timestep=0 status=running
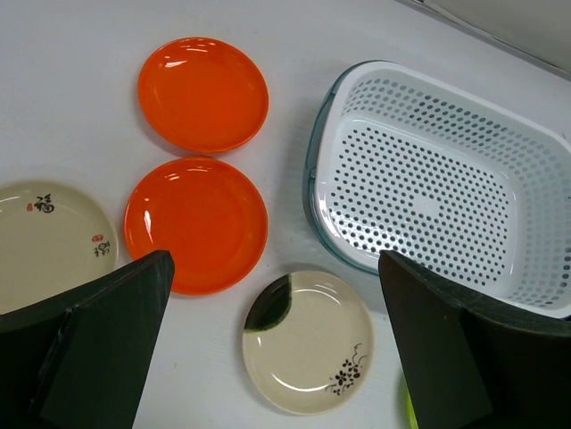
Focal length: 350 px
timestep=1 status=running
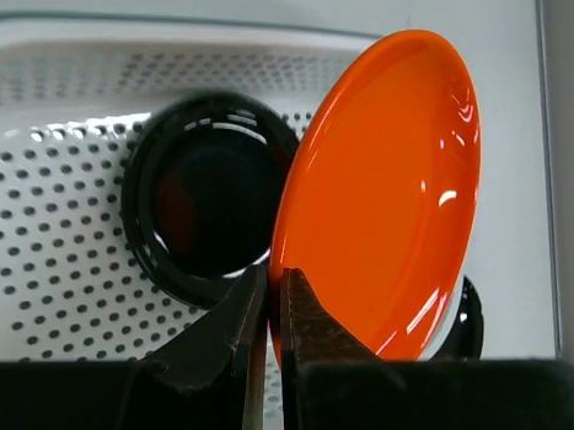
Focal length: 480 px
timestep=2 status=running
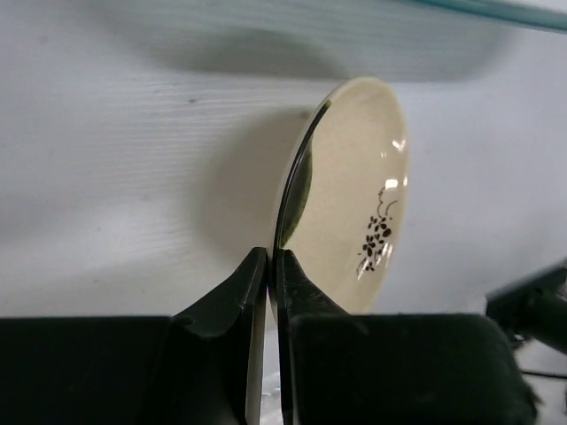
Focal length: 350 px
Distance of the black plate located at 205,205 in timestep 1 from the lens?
roughly 323 millimetres

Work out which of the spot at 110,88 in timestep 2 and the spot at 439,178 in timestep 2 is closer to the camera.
the spot at 110,88 in timestep 2

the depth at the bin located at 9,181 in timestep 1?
roughly 272 millimetres

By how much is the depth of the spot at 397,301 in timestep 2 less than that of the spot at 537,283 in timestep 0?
124 millimetres

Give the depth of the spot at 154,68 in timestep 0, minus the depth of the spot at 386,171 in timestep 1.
211 millimetres

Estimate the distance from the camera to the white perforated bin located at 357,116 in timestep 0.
roughly 467 millimetres

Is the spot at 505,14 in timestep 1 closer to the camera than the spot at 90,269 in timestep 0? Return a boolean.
false

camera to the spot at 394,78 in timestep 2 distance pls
roughly 244 millimetres

